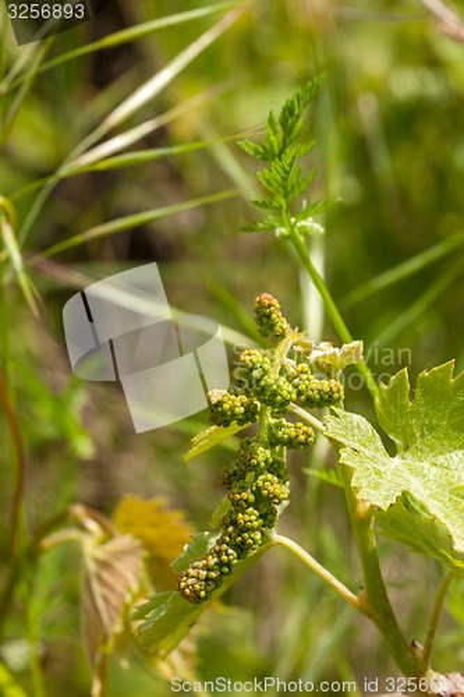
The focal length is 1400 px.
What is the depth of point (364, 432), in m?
0.348
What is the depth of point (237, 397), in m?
0.338
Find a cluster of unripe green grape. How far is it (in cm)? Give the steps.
Pixel: (257, 452)
Edge pixels: (204, 600), (276, 301)
Size in the image = √((276 - 204)² + (600 - 301)²) = 308 px
Real size ≈ 7.5 cm
Depth = focal length × real size / size in the image = 1400 × 7.5 / 308 = 34.1 cm
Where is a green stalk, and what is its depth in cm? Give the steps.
Pixel: (375, 583)
Edge pixels: (339, 463), (406, 675)
Size in the image = √((406 - 339)² + (675 - 463)²) = 222 px
Real size ≈ 5.8 cm
Depth = focal length × real size / size in the image = 1400 × 5.8 / 222 = 36.6 cm
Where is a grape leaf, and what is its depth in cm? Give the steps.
Pixel: (209, 439)
Edge pixels: (184, 455), (247, 424)
Size in the image = √((247 - 184)² + (455 - 424)²) = 70 px
Real size ≈ 1.8 cm
Depth = focal length × real size / size in the image = 1400 × 1.8 / 70 = 36.0 cm
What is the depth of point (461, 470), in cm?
34.7
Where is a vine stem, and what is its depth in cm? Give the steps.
Pixel: (328, 301)
Edge pixels: (286, 215), (376, 395)
Size in the image = √((376 - 286)² + (395 - 215)²) = 201 px
Real size ≈ 5.8 cm
Depth = focal length × real size / size in the image = 1400 × 5.8 / 201 = 40.4 cm
